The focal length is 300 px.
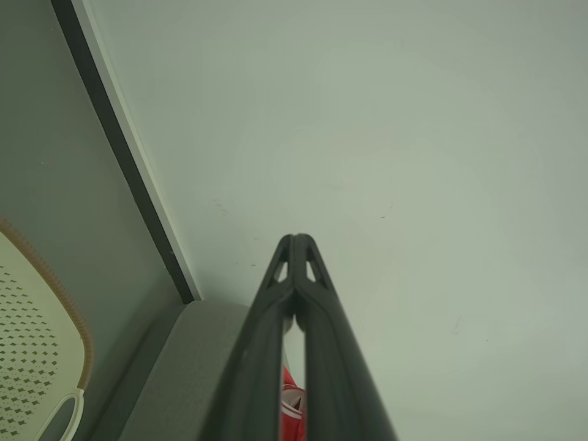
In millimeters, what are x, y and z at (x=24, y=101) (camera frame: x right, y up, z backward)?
(-455, 202, -486)

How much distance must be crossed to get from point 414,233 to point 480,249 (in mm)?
154

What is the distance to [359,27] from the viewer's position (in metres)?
0.523

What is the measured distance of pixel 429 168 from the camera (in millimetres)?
598

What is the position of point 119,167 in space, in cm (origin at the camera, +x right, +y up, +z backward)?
(-41.6, 12.7, -71.0)

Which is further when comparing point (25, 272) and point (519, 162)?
point (519, 162)

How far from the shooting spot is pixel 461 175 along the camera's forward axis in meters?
0.581

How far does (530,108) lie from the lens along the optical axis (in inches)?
19.86

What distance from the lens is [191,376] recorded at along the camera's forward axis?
611mm

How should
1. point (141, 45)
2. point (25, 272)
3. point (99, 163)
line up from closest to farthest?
1. point (25, 272)
2. point (141, 45)
3. point (99, 163)

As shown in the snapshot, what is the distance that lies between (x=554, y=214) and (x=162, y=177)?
2.756 feet

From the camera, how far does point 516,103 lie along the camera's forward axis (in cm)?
50.7

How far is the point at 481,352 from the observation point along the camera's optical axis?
0.800m

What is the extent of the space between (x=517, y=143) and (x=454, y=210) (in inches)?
6.35

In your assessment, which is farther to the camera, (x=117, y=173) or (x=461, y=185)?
(x=117, y=173)

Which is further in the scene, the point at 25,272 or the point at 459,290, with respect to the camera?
the point at 459,290

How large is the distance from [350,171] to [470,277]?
382 millimetres

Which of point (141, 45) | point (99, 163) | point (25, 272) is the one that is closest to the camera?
point (25, 272)

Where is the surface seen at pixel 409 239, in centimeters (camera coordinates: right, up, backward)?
(25.8, -4.2, -66.0)

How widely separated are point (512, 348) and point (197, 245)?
903 millimetres

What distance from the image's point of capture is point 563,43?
1.521ft

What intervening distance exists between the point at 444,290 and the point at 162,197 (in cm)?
72.3

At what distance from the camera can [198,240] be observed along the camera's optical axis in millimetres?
772
